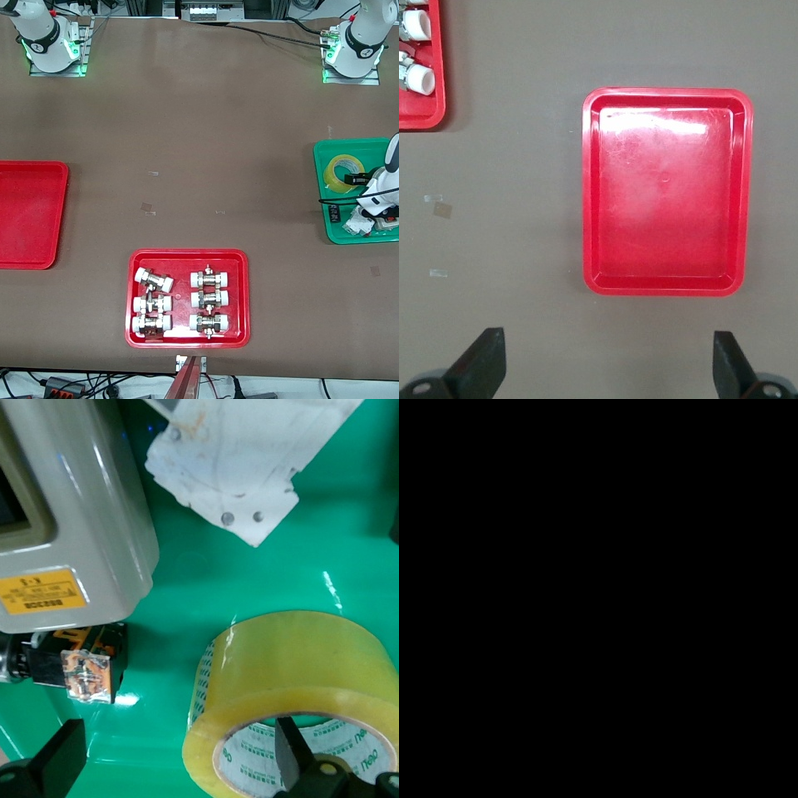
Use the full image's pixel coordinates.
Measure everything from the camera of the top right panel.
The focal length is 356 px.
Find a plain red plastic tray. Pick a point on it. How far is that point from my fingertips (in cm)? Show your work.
Where the fingertips would meet: pixel (612, 338), depth ≈ 16.4 cm
Plain red plastic tray: pixel (735, 189), depth ≈ 57.9 cm
Forward = object depth - fingertip depth = 57.9 - 16.4 = 41.5 cm
Right of the fingertips ≈ 17.4 cm
Down from the fingertips ≈ -9.1 cm
Total distance = √(forward² + right² + down²) = √(41.5² + 17.4² + (-9.1)²) = 45.9 cm
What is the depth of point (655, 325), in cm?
62.7
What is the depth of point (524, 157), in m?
0.59
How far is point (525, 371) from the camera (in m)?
0.64
